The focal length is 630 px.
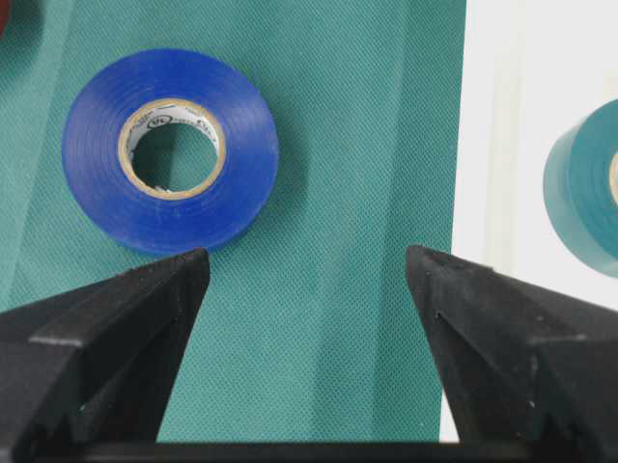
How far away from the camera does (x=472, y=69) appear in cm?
25.9

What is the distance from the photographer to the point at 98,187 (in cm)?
21.1

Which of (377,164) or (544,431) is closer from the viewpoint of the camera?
(544,431)

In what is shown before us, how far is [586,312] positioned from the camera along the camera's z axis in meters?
0.10

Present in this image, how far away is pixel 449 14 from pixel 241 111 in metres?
0.10

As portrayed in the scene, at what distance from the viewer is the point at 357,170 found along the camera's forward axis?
0.806 feet

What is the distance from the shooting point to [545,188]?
0.25m

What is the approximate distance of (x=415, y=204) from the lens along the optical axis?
0.810 ft

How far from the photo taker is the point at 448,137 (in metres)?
0.25

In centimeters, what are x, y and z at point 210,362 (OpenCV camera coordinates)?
(-3.4, 4.4, 22.5)

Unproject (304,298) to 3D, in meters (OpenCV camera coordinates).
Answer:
(0.000, 0.022, 0.234)

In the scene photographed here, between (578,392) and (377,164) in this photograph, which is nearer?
(578,392)

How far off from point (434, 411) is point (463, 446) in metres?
0.16

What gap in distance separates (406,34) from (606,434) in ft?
0.70

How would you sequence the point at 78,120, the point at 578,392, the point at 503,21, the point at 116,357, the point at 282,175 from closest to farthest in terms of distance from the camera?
the point at 578,392
the point at 116,357
the point at 78,120
the point at 282,175
the point at 503,21

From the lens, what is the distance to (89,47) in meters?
0.24

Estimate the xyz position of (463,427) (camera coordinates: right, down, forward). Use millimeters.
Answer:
(30, 36, 120)

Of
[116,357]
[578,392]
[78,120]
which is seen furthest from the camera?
[78,120]

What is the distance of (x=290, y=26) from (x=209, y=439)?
6.35 inches

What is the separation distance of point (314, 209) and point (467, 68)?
0.292 ft

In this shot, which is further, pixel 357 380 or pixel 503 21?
pixel 503 21

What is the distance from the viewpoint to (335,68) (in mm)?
251

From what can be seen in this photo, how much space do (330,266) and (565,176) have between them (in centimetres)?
9.7
